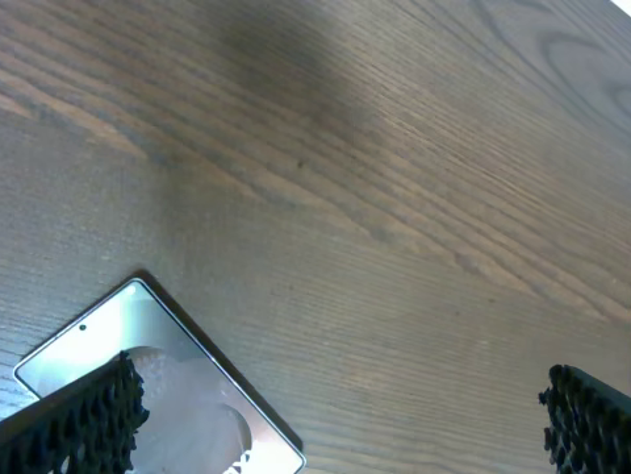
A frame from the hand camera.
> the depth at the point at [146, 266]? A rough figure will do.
The camera is 27 cm from the point at [146, 266].
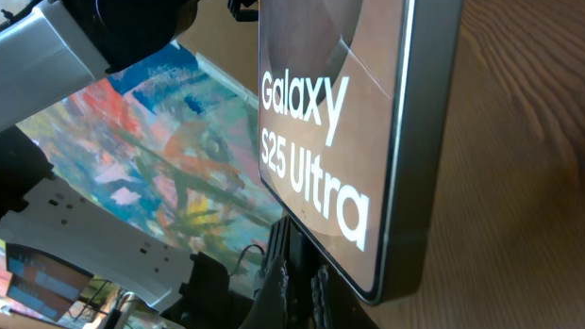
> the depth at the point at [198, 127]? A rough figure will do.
The camera is 97 cm from the point at [198, 127].
